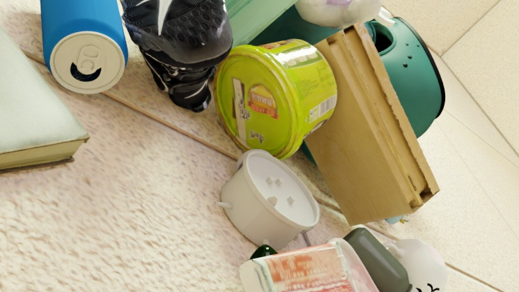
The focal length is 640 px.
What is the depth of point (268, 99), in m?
0.746
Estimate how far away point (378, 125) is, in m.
0.809
